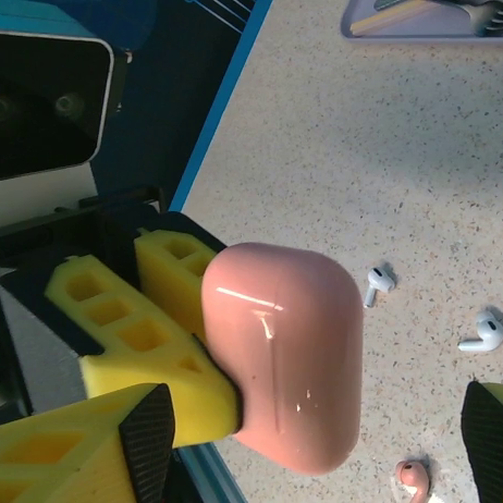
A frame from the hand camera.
Question: What is the longest measurement of the salmon-pink charging case?
Answer: roughly 56 millimetres

Question: What distance is the pink earbud from the camera at?
Answer: roughly 265 millimetres

Question: Estimate the distance that separates the salmon-pink charging case at pixel (282, 307) and the pink earbud at pixel (411, 473).
Answer: roughly 225 millimetres

